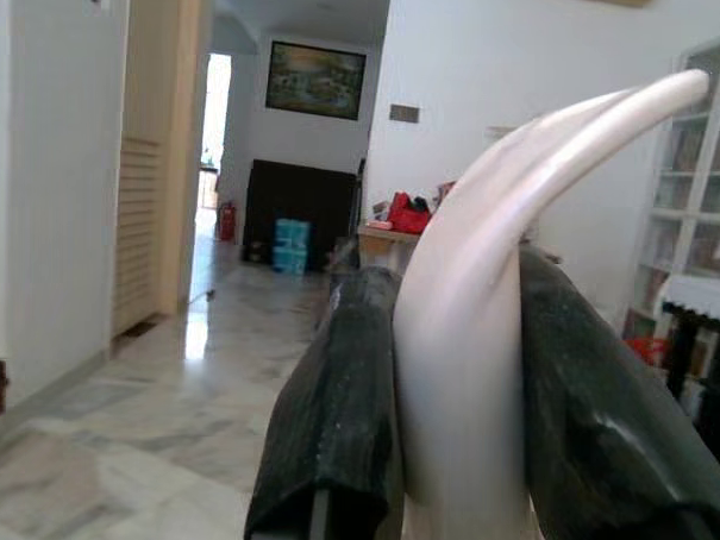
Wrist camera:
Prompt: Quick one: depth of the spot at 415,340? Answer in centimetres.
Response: Approx. 6.8 cm.

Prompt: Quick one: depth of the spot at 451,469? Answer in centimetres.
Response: Approx. 6.9 cm.

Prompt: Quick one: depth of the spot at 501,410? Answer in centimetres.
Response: Approx. 6.7 cm.

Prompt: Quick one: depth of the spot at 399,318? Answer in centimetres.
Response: Approx. 7.2 cm.

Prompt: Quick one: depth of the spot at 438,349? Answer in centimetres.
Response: Approx. 6.5 cm.

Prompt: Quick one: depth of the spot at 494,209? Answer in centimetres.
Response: Approx. 6.5 cm.

